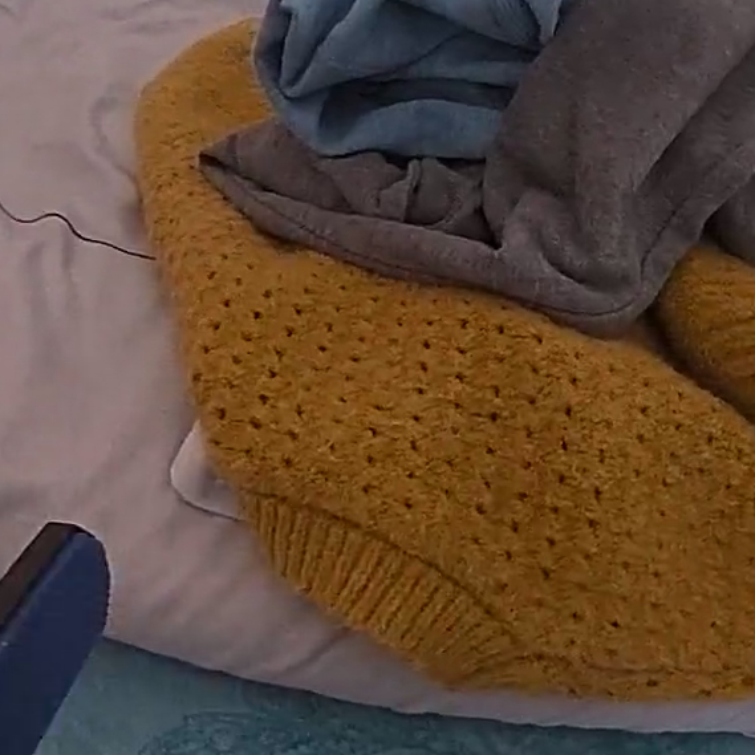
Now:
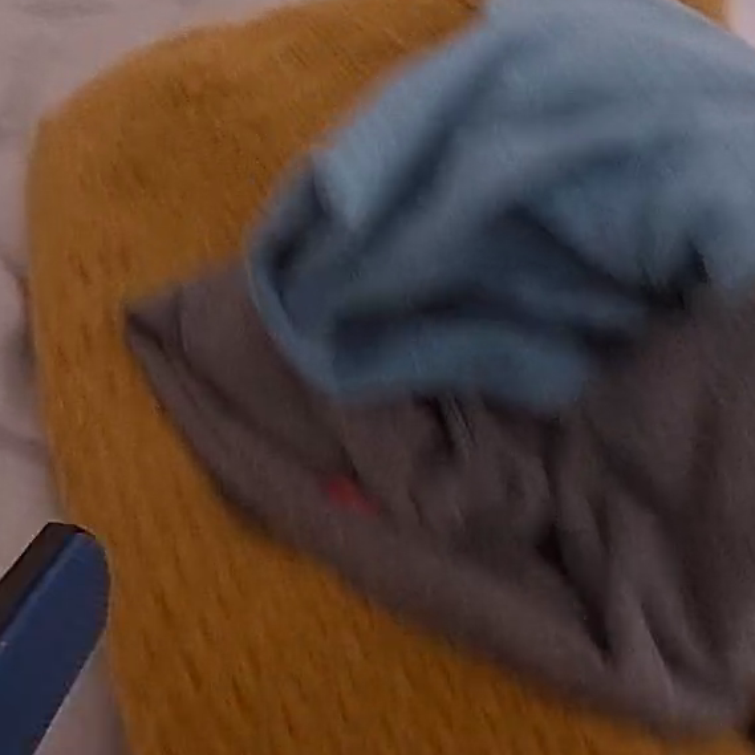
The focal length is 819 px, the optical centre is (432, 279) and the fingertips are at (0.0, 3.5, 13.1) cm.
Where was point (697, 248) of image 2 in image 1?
out of view
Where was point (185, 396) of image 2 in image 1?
[237, 186]
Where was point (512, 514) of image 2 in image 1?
[452, 210]
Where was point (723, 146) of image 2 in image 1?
out of view
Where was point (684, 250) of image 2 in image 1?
[515, 0]
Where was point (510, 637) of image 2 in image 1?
[438, 262]
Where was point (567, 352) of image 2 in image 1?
[480, 105]
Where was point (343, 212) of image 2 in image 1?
[300, 18]
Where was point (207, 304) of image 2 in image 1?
[252, 135]
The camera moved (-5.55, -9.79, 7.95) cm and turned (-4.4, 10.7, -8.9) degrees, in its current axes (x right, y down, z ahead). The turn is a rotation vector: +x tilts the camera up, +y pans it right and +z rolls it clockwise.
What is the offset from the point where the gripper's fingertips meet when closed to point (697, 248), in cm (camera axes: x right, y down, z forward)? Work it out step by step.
Match in image 1: out of view, so can't triangulate
Estimated depth ≈ 16.6 cm
Right of the camera ≈ 5.6 cm
Down from the camera ≈ -0.6 cm
From the fingertips = (right, down, depth) − fingertips = (5.6, -0.6, 16.6) − (0.0, 3.5, 13.1) = (5.6, -4.1, 3.5) cm
Between the fingers? no
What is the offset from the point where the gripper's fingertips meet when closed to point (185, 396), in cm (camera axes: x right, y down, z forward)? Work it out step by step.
Match in image 1: (237, 186)
Lens distortion: small
Corrected for the turn = (237, 186) rotated by (4.4, -10.7, 8.9) degrees = (86, 70)
Shift in y = 70 − 396 = -326 px
Pixels from centre = 70 − 279 = -209 px
Depth = (focal length × move down − pixels from centre × move ahead) ÷ shift = (819 × (-9.79) − (-209) × 7.95) ÷ (-326) = (-8018.01 − (-1661.55)) ÷ (-326) = -6356.46 ÷ (-326) = 19.5 cm
Right of the camera ≈ -6.1 cm
Down from the camera ≈ 2.9 cm
From the fingertips = (right, down, depth) − fingertips = (-6.1, 2.9, 19.5) − (0.0, 3.5, 13.1) = (-6.1, -0.6, 6.4) cm
Between the fingers? no
